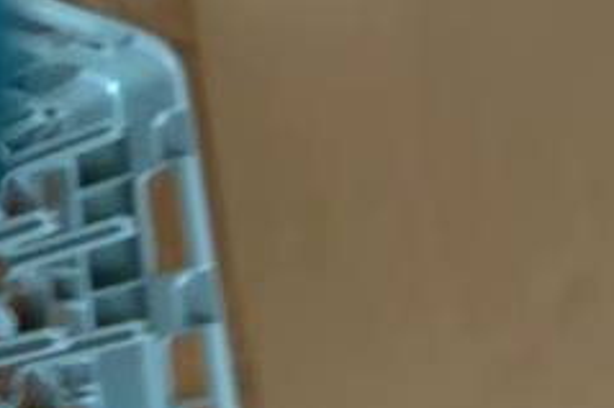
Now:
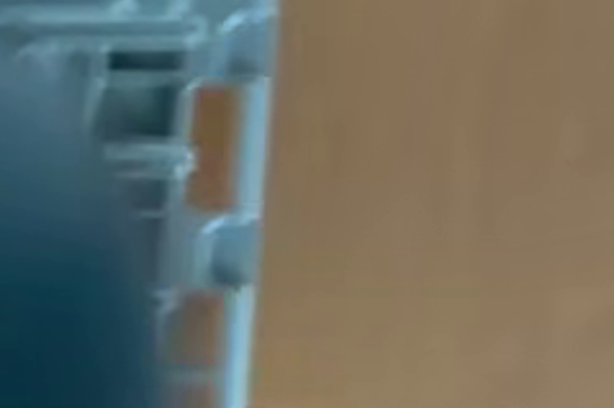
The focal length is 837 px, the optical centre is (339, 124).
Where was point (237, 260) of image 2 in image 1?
[205, 303]
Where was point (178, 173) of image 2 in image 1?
[146, 247]
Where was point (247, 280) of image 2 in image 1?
[219, 318]
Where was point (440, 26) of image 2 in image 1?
[368, 87]
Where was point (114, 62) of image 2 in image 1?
[82, 178]
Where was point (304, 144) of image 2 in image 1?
[288, 220]
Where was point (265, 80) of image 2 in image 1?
[194, 155]
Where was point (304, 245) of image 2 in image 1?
[310, 305]
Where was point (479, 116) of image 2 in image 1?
[418, 149]
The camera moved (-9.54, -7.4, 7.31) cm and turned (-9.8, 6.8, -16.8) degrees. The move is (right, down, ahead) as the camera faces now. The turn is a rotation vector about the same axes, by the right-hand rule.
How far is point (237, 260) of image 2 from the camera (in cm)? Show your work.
In image 1: (205, 303)
Lens distortion: small
With the camera's turn undone = (205, 303) rotated by (9.8, -6.8, 16.8) degrees = (79, 101)
Shift in y = 101 − 260 = -159 px
Pixels from centre = 101 − 124 = -23 px
Depth = (focal length × move down − pixels from centre × move ahead) ÷ shift = (837 × (-7.4) − (-23) × 7.31) ÷ (-159) = (-6193.8 − (-168.13)) ÷ (-159) = -6025.67 ÷ (-159) = 37.9 cm
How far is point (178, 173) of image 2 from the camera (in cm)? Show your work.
In image 1: (146, 247)
Lens distortion: small
With the camera's turn undone = (146, 247) rotated by (9.8, -6.8, 16.8) degrees = (33, 29)
Shift in x = 33 − 178 = -145 px
Pixels from centre = 33 − 339 = -306 px
Depth = (focal length × move right − pixels from centre × move ahead) ÷ shift = (837 × (-9.54) − (-306) × 7.31) ÷ (-145) = (-7984.98 − (-2236.86)) ÷ (-145) = -5748.12 ÷ (-145) = 39.6 cm
